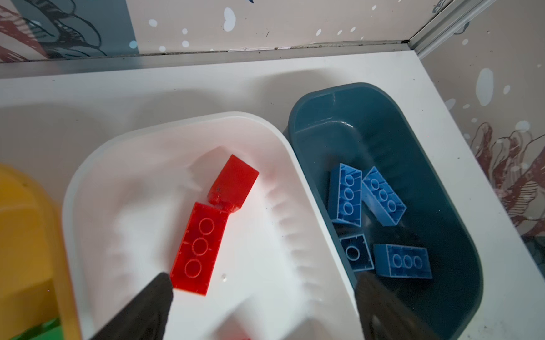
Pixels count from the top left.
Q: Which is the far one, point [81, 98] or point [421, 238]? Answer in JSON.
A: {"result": "point [421, 238]"}
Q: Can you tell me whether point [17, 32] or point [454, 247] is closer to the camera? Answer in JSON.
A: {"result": "point [17, 32]"}
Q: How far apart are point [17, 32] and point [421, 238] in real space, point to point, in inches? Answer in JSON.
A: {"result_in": 19.1}
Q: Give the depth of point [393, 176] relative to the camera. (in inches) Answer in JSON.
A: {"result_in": 11.3}
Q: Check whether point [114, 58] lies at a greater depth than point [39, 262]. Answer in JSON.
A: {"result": true}
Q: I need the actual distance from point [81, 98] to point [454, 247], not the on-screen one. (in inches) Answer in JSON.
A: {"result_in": 16.6}
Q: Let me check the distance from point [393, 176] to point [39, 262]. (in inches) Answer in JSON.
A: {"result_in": 14.4}
